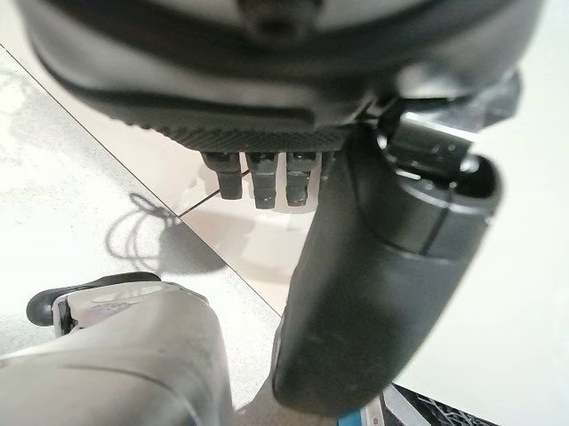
the surface at column 221, row 119 distance to camera (metres): 0.062
farthest of the surface at column 311, row 96 and the surface at column 142, row 266: surface at column 142, row 266
the surface at column 398, row 255 to the surface at column 210, row 17 straight line (metres): 0.050
more distant: the surface at column 398, row 255 or the surface at column 284, row 390: surface at column 284, row 390
the surface at column 142, row 266 to the surface at column 311, row 96 dist (metres): 0.599
